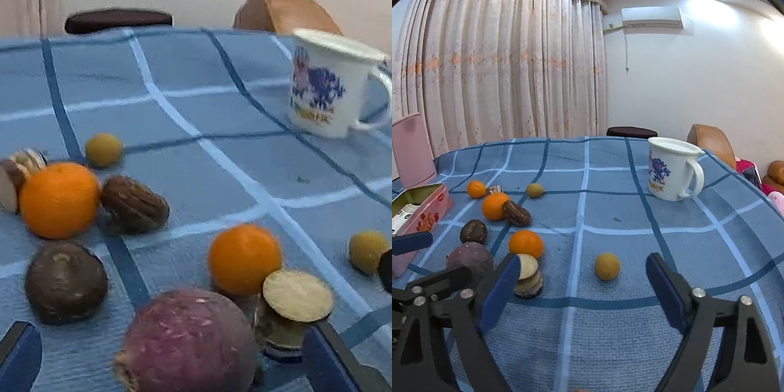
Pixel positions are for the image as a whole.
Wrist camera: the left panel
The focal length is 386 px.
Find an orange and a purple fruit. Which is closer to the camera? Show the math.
Orange: pixel (244, 258), depth: about 17.5 cm
Purple fruit: pixel (188, 355), depth: about 11.5 cm
Comparison: 11.5 < 17.5
Closer to the camera: purple fruit
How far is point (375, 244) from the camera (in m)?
0.201
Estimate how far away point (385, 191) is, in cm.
28.6
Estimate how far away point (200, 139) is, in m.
0.323
